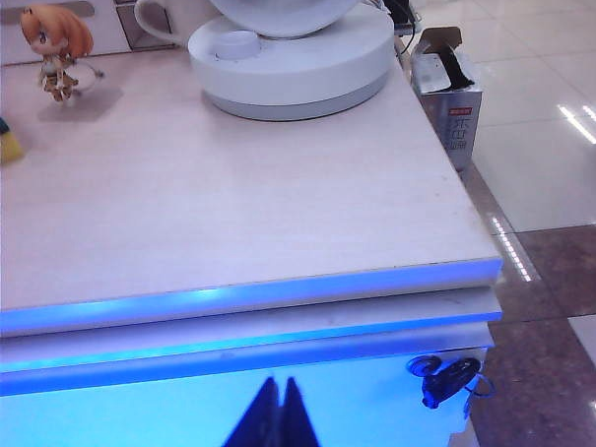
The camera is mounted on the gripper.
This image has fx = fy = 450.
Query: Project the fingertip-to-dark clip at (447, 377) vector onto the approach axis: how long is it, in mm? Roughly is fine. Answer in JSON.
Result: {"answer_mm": 133}
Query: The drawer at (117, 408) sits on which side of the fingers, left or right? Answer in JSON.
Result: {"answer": "left"}
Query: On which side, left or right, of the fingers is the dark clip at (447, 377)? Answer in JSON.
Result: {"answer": "right"}
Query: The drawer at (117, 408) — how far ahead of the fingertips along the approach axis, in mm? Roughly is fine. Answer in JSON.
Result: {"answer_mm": 125}
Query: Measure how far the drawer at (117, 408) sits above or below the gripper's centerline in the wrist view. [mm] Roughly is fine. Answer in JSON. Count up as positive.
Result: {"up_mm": -193}
